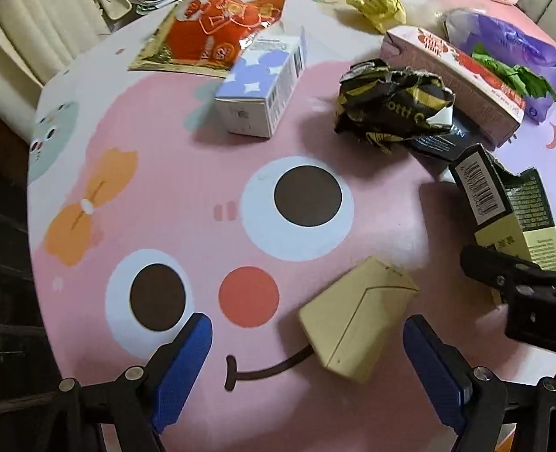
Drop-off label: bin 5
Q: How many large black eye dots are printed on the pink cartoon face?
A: Two dots
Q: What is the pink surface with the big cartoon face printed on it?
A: It is a pink cartoon-print cover on the table.
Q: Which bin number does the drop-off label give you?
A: Bin 5
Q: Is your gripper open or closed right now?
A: Your gripper is open.
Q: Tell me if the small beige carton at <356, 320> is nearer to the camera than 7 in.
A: Yes
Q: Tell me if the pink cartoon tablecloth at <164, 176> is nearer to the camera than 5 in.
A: No
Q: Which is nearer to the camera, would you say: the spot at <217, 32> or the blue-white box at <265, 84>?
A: The blue-white box
